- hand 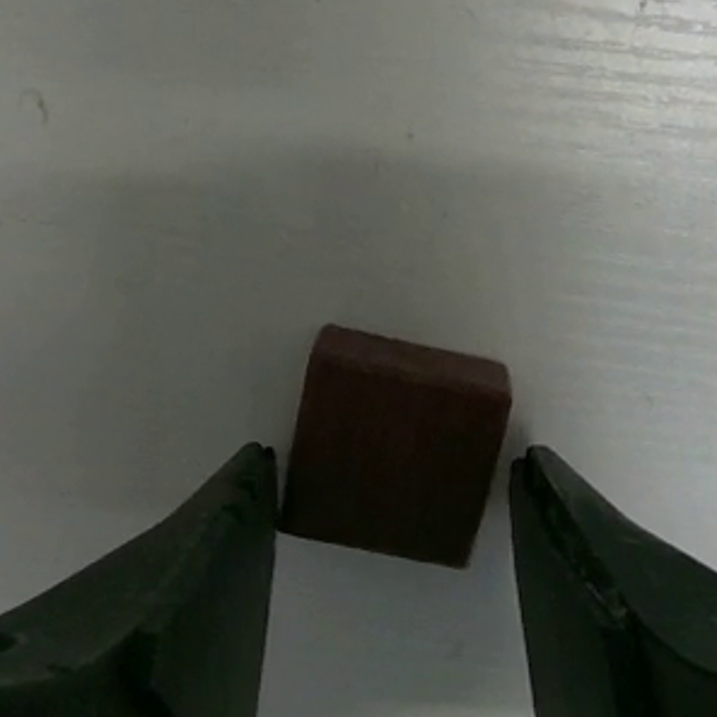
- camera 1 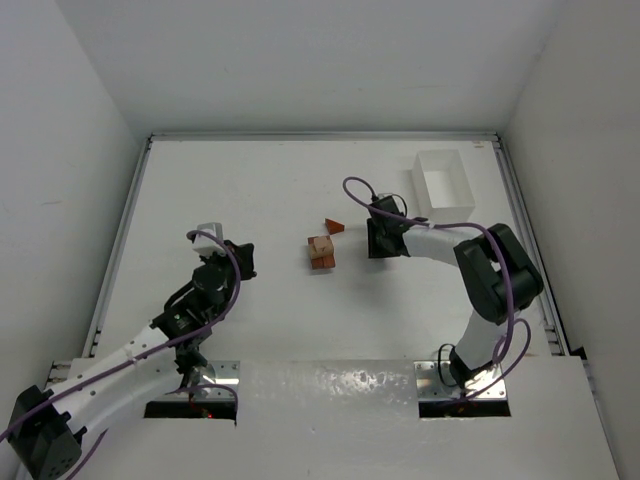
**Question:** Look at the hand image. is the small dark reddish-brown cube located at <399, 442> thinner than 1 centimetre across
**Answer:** No

